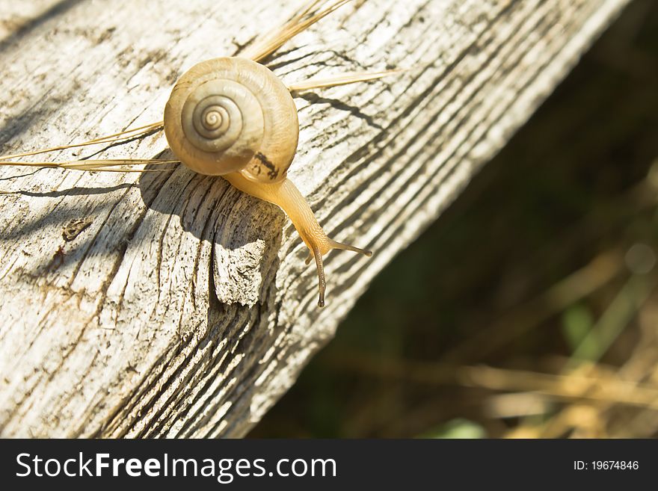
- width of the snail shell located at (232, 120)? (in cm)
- 1.4 cm or so.
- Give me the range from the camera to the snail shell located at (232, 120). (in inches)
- The camera is 3.6 in from the snail shell located at (232, 120).
